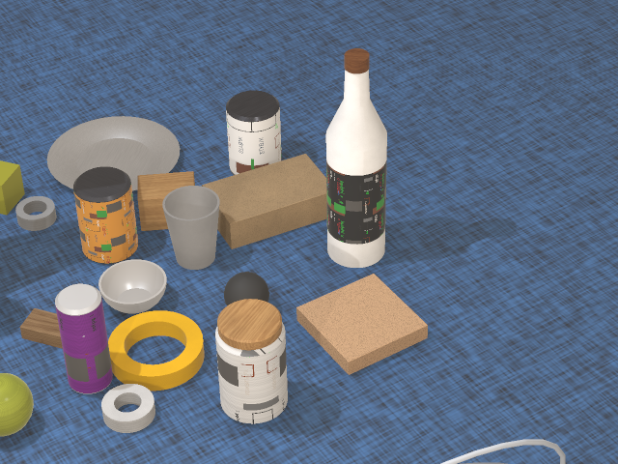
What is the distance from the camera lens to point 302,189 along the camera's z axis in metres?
1.97

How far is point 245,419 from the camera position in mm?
1688

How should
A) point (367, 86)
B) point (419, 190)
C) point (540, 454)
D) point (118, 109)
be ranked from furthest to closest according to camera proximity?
point (118, 109), point (419, 190), point (367, 86), point (540, 454)

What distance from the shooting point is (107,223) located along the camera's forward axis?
6.166ft

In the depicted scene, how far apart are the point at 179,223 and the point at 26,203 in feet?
0.87

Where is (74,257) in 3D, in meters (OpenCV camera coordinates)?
(-0.309, 0.034, 1.938)

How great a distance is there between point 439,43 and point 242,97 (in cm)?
44.3

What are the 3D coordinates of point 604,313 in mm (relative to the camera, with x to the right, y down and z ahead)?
(370, 102, 1835)

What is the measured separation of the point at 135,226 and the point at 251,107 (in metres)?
0.23

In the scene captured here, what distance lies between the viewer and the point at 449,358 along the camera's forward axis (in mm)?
1779

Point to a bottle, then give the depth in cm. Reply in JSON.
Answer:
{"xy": [356, 171], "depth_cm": 181.3}

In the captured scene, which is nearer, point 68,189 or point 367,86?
point 367,86

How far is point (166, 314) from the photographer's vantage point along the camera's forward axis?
1.81 m

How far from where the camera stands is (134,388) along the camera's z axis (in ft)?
5.65

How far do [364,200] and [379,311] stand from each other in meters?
0.14

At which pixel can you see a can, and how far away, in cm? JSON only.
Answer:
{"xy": [105, 215], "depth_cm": 187.0}

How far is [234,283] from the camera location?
1812 mm

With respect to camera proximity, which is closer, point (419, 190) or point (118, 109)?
point (419, 190)

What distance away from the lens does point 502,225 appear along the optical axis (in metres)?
1.97
